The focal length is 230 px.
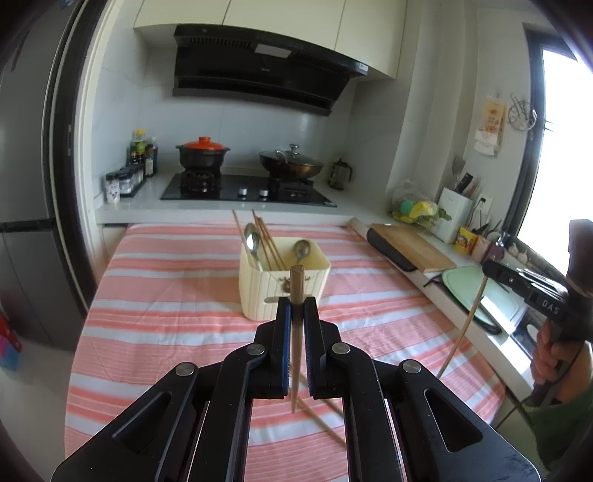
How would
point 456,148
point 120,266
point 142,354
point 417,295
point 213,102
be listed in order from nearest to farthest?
1. point 142,354
2. point 120,266
3. point 417,295
4. point 456,148
5. point 213,102

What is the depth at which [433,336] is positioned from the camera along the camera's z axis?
0.458m

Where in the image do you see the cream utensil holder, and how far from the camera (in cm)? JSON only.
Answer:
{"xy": [259, 289], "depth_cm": 39.6}

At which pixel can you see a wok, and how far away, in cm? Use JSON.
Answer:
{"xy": [291, 165], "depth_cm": 93.4}

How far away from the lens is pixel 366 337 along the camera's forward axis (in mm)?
438

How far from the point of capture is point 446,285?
1.789 ft

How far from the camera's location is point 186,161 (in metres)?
0.845

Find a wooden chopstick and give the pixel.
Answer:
[295,356]

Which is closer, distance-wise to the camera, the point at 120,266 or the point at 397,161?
the point at 120,266

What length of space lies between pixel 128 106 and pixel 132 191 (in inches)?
17.18

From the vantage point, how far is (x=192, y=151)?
81.6 centimetres

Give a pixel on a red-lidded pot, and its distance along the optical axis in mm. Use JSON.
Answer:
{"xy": [203, 154], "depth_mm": 832}

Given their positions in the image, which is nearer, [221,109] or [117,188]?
[117,188]

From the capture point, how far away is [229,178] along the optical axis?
1.116 meters

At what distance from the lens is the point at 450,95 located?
75.3cm

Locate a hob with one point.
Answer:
[248,189]

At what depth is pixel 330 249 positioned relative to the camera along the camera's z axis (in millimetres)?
755

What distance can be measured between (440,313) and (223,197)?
33.36 inches

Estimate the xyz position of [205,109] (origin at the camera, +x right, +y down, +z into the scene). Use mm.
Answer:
(-476, -728, 1001)

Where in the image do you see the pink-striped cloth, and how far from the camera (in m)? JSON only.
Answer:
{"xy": [167, 297], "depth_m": 0.422}

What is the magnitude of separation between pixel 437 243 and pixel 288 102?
40.52 inches

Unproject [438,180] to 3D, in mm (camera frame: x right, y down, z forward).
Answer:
(706, -321, 931)

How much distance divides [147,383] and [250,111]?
1.270m
